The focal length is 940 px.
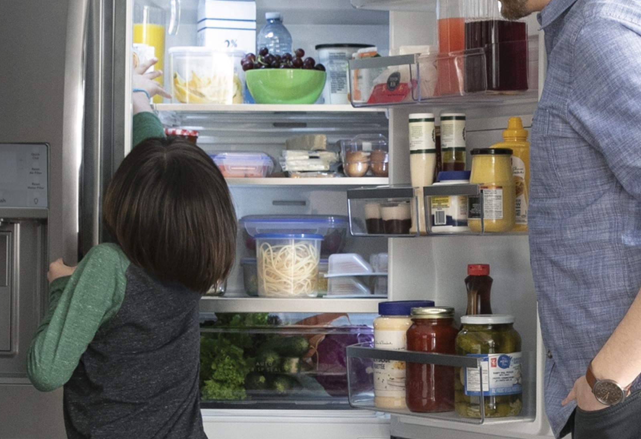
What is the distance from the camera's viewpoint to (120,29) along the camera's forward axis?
2.07 metres

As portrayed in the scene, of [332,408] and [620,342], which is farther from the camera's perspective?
[332,408]

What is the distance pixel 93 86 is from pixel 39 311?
20.2 inches

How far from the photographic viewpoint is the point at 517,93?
1.73 m

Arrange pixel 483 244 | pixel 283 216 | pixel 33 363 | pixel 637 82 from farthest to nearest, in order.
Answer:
1. pixel 283 216
2. pixel 483 244
3. pixel 33 363
4. pixel 637 82

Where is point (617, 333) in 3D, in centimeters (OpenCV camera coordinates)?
(36, 14, 113)

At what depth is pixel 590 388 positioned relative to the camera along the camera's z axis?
117 centimetres

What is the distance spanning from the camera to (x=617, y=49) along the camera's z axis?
1110 millimetres

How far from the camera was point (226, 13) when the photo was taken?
2.34 meters

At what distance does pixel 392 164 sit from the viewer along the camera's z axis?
2.03 metres

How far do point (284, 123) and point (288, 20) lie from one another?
1.02ft

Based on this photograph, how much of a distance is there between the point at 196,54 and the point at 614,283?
4.32 feet

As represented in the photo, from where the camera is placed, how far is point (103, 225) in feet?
6.80

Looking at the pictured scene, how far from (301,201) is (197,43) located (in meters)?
0.49

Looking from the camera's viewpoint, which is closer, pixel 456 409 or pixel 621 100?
pixel 621 100

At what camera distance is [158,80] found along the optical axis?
231 centimetres

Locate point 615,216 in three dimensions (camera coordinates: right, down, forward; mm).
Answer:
(372, -4, 1179)

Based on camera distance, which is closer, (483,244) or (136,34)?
(483,244)

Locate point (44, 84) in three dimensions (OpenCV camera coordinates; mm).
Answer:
(-580, -285, 1986)

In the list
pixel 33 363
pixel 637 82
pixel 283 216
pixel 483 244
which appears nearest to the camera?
pixel 637 82

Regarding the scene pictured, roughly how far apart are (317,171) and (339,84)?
222 millimetres

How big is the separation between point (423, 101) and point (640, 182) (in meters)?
0.75

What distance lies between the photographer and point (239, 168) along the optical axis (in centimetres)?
226
